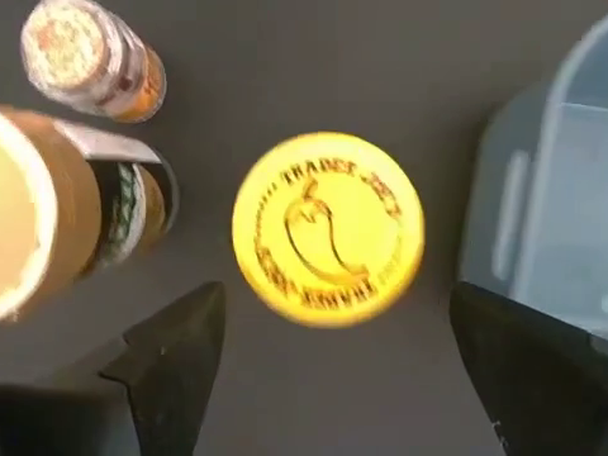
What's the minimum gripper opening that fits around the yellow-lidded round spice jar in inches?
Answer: Around 1.9 inches, I'd say.
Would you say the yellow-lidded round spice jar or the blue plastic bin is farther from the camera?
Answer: The blue plastic bin is the farther one.
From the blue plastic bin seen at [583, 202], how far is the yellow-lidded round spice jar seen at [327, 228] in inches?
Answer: Best guess: 7.0 inches.
